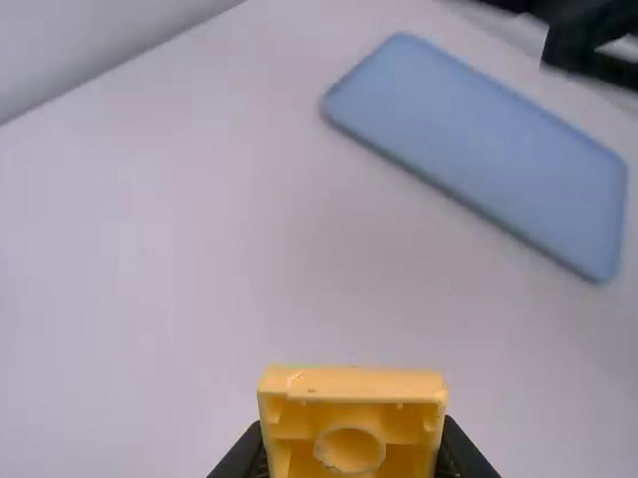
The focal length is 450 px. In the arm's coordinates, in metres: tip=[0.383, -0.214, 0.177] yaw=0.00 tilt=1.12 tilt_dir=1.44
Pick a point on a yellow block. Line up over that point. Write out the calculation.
Yellow block: at (351, 461)
Spot straight below the gripper: (351, 444)
Gap right in the image ≈ -0.004 m
Gap up in the image ≈ -0.007 m
Image right, in the arm's axes = (cos(yaw), sin(yaw)) = (cos(0.00), sin(0.00)) = (1.000, 0.000)
Image up, in the arm's axes = (-sin(yaw), cos(yaw)) = (0.000, 1.000)
Move = gap right × image right + gap up × image up = -0.004 × (1.000, 0.000) + (-0.007) × (0.000, 1.000) = (-0.004, -0.007) m
Target = tip + move = (0.383, -0.214) + (-0.004, -0.007) = (0.379, -0.221) m
Distance to move = √((-0.004)² + (-0.007)²) = 0.008 m
Lined up before moving (within 0.02 m)? 0.008 < 0.02, so yes
